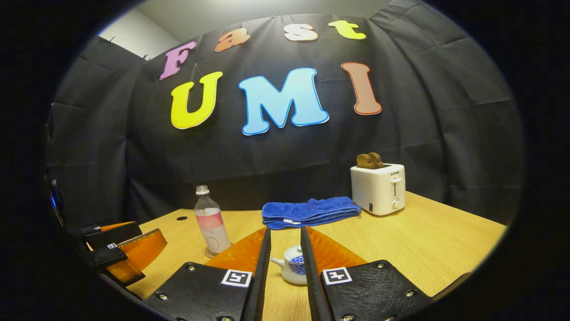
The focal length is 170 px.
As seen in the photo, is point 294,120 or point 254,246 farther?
point 294,120

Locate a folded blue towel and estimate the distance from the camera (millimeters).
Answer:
(309, 210), 539 millimeters

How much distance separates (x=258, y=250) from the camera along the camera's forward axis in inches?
3.94

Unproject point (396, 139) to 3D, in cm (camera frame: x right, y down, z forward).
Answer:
(53.0, -11.3, 62.8)

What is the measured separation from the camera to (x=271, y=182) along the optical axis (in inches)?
26.08

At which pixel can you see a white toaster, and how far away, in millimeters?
[378,187], 419 millimeters

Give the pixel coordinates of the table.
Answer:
(438, 246)

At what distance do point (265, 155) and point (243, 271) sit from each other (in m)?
0.60

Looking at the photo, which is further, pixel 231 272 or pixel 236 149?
pixel 236 149

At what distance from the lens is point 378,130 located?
24.98 inches

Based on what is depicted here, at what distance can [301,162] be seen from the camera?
0.65 m

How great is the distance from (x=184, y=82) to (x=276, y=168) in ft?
2.45

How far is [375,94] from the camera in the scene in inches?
24.86

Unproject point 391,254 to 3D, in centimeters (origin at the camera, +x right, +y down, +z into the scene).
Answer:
(22.1, 22.0, 22.4)

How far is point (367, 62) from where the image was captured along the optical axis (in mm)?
632

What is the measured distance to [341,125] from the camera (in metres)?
0.64

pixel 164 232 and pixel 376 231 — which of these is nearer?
pixel 376 231

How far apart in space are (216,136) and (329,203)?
22.32 inches

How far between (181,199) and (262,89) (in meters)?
0.73

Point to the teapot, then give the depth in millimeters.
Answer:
(294, 267), 191 millimeters

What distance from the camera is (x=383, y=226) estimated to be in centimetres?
35.6

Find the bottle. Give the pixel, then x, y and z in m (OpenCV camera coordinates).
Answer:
[209,220], at (-0.159, 0.145, 0.294)
